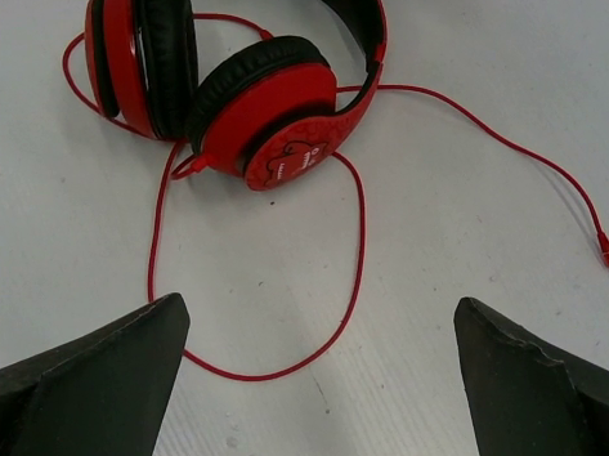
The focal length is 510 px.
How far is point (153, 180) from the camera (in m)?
0.31
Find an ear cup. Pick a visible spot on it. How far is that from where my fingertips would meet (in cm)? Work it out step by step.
Where the fingertips would meet: pixel (320, 310), depth ≈ 14.9 cm
Ear cup: pixel (165, 8), depth ≈ 25.5 cm
Ahead = object depth - fingertip depth = 25.5 - 14.9 = 10.6 cm
Right of the fingertips ≈ -8.4 cm
Down from the fingertips ≈ -14.2 cm
Distance = √(ahead² + right² + down²) = √(10.6² + (-8.4)² + (-14.2)²) = 19.6 cm
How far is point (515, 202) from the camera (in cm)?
33.7
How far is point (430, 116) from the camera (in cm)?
34.8
